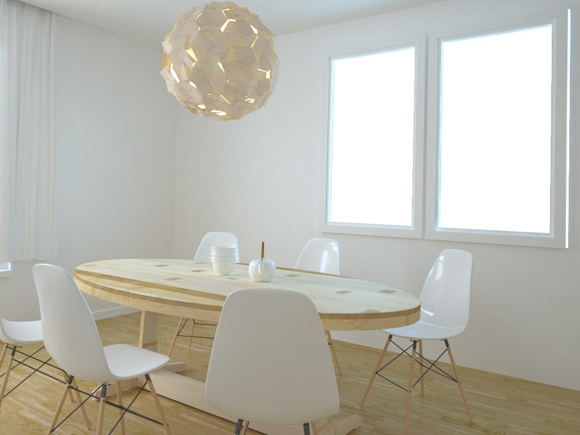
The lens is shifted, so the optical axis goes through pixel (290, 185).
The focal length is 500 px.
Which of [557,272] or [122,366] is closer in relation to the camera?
[122,366]

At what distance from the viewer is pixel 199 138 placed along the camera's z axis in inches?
208

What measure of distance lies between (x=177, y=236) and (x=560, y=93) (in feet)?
12.6

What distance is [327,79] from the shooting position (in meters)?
4.32

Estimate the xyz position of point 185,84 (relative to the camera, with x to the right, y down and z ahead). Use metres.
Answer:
(-0.52, -0.51, 2.52)

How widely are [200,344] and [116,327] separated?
0.92 m

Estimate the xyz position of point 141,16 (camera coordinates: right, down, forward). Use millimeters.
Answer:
(-1270, -1450, 4281)

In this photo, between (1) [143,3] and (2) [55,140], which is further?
(2) [55,140]

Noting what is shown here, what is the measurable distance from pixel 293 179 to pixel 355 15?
4.91 feet

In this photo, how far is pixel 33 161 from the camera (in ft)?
13.5

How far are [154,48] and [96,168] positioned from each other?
143 cm

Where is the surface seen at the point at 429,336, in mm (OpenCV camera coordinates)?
(742, 805, 2674)

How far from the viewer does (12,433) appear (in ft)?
7.97

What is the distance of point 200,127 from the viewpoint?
5272mm

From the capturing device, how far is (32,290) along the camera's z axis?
4203 mm

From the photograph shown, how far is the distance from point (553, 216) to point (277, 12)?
2.58 metres

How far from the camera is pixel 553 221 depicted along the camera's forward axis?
3285 millimetres

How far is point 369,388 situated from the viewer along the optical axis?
285 centimetres

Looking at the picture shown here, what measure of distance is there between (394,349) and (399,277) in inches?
22.3

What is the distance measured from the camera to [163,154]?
17.5 feet

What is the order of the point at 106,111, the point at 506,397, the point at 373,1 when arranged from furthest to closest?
1. the point at 106,111
2. the point at 373,1
3. the point at 506,397

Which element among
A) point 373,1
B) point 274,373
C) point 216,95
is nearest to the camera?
point 274,373
